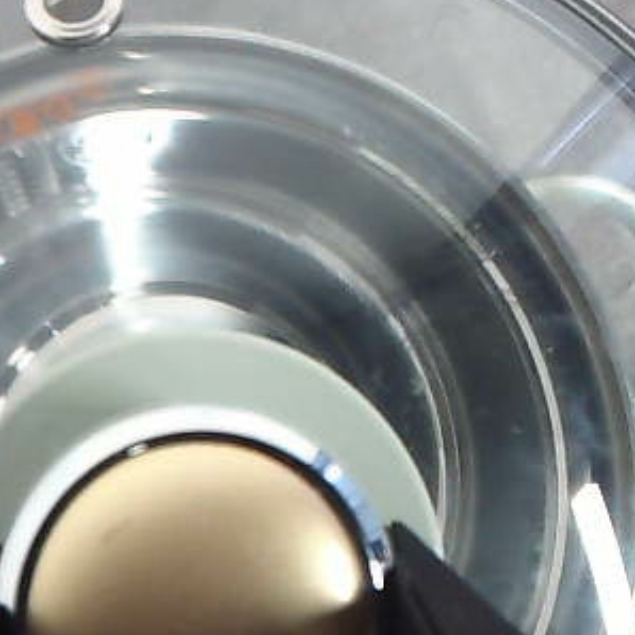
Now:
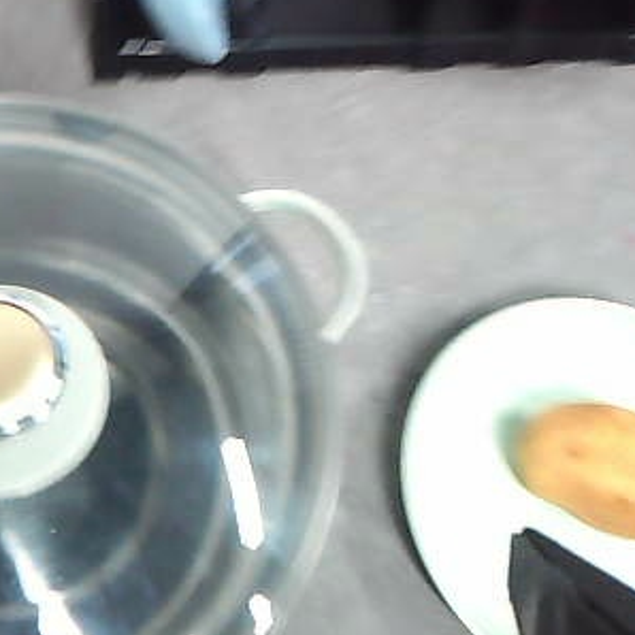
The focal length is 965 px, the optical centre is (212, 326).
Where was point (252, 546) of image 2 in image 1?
out of view
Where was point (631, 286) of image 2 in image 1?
out of view
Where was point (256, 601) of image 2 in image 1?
out of view
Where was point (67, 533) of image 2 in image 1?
hidden
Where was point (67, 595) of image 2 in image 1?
out of view
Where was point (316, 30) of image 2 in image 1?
out of view
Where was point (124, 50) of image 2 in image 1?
out of view
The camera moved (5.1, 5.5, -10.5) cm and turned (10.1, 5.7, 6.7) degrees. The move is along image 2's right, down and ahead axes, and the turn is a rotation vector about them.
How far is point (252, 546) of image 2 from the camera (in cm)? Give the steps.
In image 1: out of view, so can't triangulate
Depth ≈ 35.0 cm
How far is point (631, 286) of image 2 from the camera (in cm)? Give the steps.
In image 1: out of view, so can't triangulate
Depth ≈ 55.2 cm
